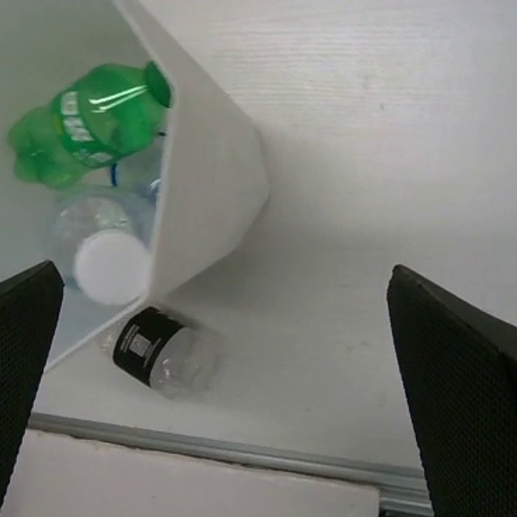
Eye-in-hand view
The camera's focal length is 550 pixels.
Please work out how wide the white cap is. [meters] Round it. Reply in plain English.
Side to side, the width of the white cap is about 0.03 m.
Figure out whether the white cap or the green bottle is nearer the camera. Reply in plain English.
Checking the green bottle against the white cap, the one with less depth is the white cap.
